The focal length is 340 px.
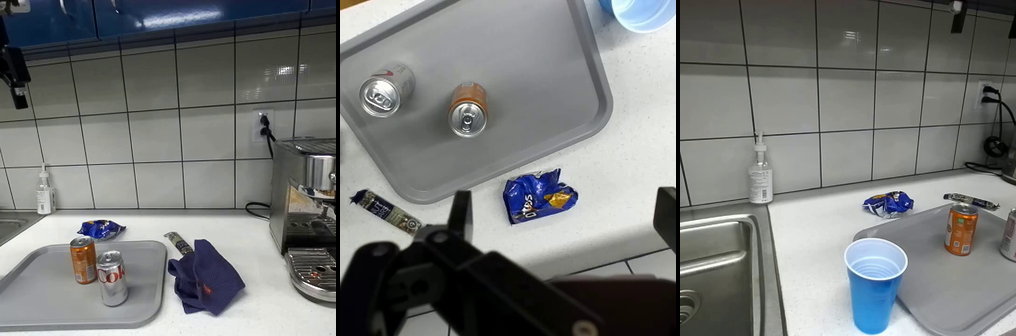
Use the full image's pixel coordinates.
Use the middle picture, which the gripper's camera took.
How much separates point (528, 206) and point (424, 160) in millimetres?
204

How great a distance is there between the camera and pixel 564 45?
21.14 inches

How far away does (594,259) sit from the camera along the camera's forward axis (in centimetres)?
75.1

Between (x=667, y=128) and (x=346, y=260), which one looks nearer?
(x=667, y=128)

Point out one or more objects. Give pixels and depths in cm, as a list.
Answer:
- tray (525,61): 54.4 cm
- white counter (645,153): 64.0 cm

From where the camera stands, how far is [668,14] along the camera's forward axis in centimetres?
43.2

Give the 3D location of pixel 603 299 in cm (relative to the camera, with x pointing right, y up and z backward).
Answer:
(2.4, -3.3, -8.7)

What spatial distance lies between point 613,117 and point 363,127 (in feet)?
1.42

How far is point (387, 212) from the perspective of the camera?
0.64m

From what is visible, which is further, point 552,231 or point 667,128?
point 552,231

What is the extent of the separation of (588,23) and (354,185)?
489 millimetres

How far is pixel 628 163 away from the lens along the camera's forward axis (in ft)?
2.12

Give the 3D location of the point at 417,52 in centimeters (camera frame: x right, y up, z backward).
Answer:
(-14.2, 18.0, -52.6)

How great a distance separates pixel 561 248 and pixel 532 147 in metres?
0.25

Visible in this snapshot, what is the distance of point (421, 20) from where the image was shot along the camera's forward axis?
1.654 feet

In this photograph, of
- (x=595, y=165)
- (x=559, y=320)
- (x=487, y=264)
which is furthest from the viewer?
(x=595, y=165)

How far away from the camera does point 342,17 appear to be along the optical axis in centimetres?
49.7

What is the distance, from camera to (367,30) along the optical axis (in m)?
0.51
